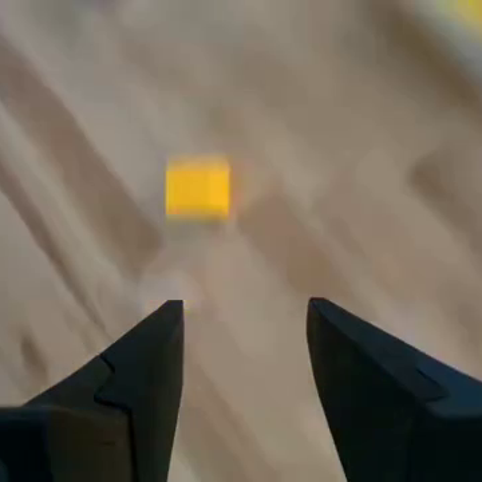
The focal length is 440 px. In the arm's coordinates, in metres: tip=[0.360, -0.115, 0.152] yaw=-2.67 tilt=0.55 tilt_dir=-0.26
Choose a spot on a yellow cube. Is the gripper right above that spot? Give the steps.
Yellow cube: at (200, 188)
Spot straight below the gripper: (339, 274)
Gap right in the picture ≈ -0.074 m
Gap up in the picture ≈ 0.049 m
Picture right, in the arm's axes = (cos(yaw), sin(yaw)) = (cos(-2.67), sin(-2.67)) = (-0.891, -0.454)
Picture up, in the arm's axes = (-sin(yaw), cos(yaw)) = (0.454, -0.891)
Move = gap right × picture right + gap up × picture up = -0.074 × (-0.891, -0.454) + 0.049 × (0.454, -0.891) = (0.088, -0.010) m
Target = tip + move = (0.360, -0.115) + (0.088, -0.010) = (0.448, -0.125) m
Distance to move = √(0.088² + (-0.010)²) = 0.089 m
Lined up (within 0.02 m)? 0.089 ≥ 0.02, so no
